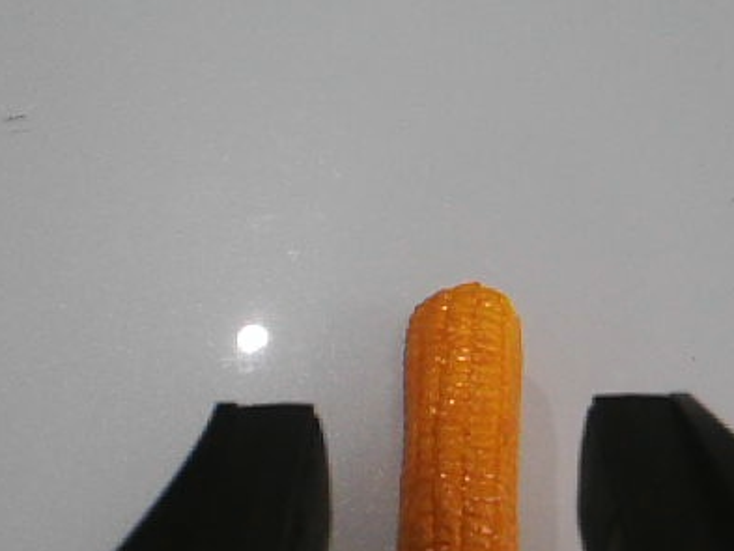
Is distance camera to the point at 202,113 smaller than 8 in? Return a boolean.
False

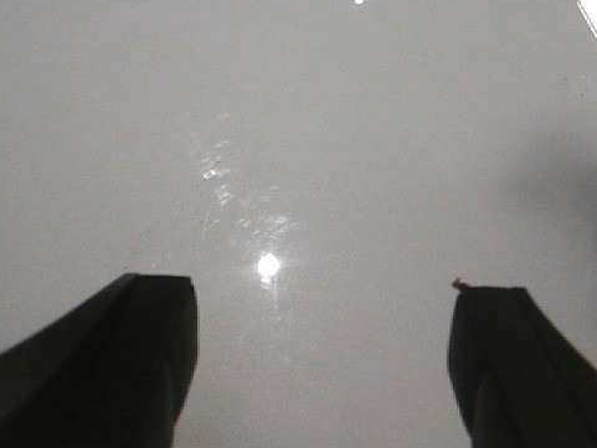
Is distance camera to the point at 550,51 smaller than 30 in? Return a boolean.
True

